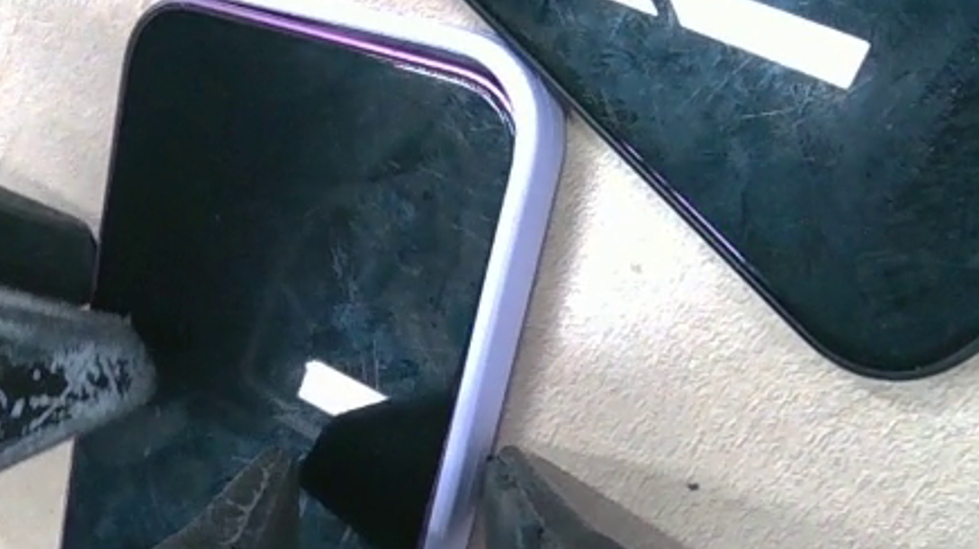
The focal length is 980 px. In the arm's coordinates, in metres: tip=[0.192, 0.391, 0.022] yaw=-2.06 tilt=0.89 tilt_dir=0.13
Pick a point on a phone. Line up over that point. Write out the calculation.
Phone: pixel (334, 131)
Where the gripper would land: (392, 466)
Gap right in the image ≈ -0.008 m
Gap up in the image ≈ 0.050 m
Image right, in the arm's axes = (cos(yaw), sin(yaw)) = (cos(-2.06), sin(-2.06)) = (-0.470, -0.883)
Image up, in the arm's axes = (-sin(yaw), cos(yaw)) = (0.883, -0.470)
Move = gap right * image right + gap up * image up = -0.008 * (-0.470, -0.883) + 0.050 * (0.883, -0.470) = (0.048, -0.016) m
New position = tip + move = (0.192, 0.391) + (0.048, -0.016) = (0.240, 0.375) m
Distance to move = sqrt(0.048^2 + (-0.016)^2) = 0.051 m
Lined up to begin with (within 0.02 m)? 0.051 >= 0.02, so no
